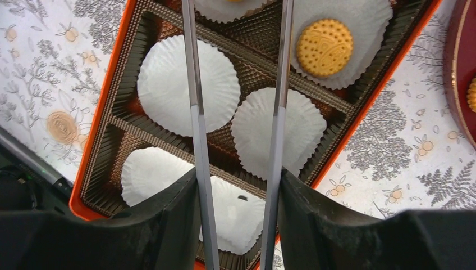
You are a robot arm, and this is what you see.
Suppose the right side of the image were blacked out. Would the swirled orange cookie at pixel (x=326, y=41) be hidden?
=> Yes
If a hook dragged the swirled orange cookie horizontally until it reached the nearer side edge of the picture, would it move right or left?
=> Right
